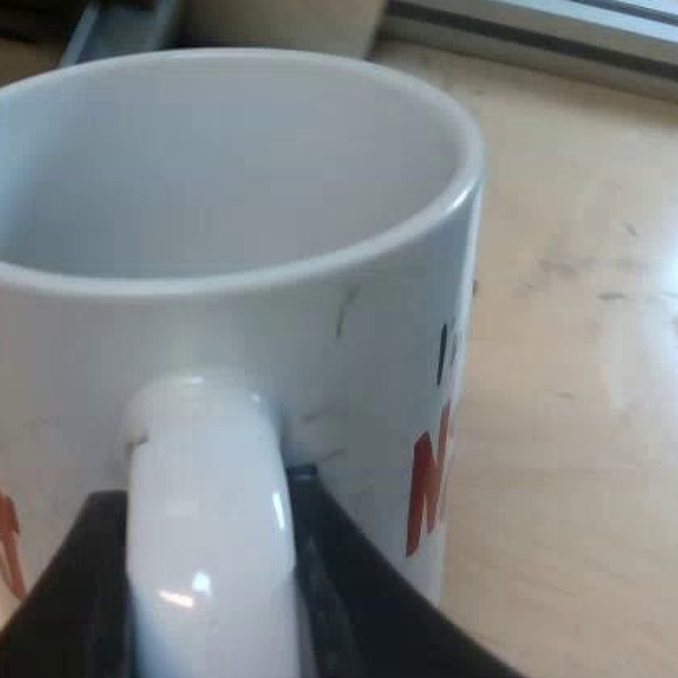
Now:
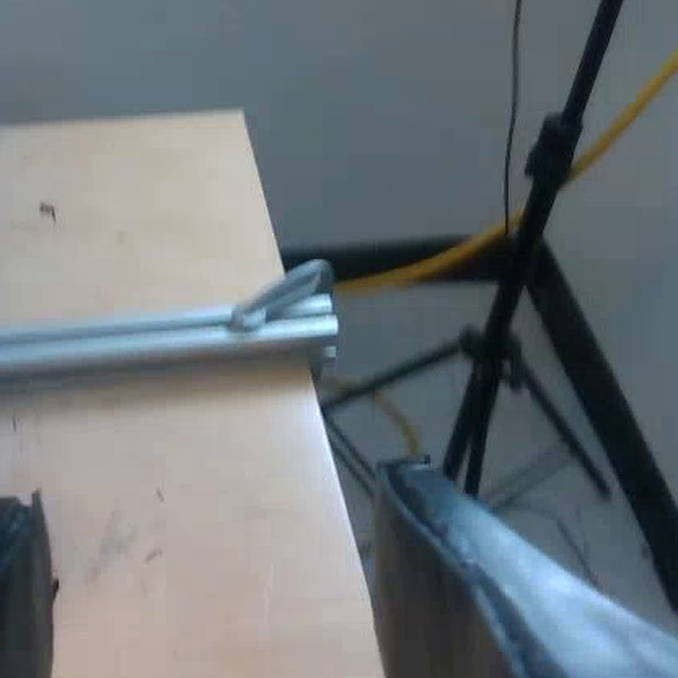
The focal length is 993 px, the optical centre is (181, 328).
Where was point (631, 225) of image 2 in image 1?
out of view
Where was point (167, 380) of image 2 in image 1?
[660, 96]
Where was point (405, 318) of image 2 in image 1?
out of view
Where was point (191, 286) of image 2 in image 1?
out of view
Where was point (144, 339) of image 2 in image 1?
[664, 23]
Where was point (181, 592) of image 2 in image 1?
[646, 353]
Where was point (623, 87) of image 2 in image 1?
out of view
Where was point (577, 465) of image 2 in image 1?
out of view
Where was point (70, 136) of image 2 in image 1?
out of view
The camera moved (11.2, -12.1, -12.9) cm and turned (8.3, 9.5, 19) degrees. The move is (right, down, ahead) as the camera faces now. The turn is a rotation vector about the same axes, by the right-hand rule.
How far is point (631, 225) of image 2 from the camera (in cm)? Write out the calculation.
Same point in image 1: out of view, so can't triangulate
Depth by eye: about 145.8 cm
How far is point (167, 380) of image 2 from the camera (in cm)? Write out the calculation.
Same point in image 1: (660, 96)
Lens distortion: small
With the camera's turn undone = (660, 96) rotated by (-8.3, -9.5, -19) degrees = (393, 146)
Disparity in y = 146 - 380 = -234 px
Pixels from centre = 146 - 328 = -182 px
Depth = (focal length * move down - pixels from centre * move ahead) / disparity = (993 * (-12.1) - (-182) * (-12.9)) / (-234) = (-12015.3 - 2347.8) / (-234) = -14363.1 / (-234) = 61.4 cm
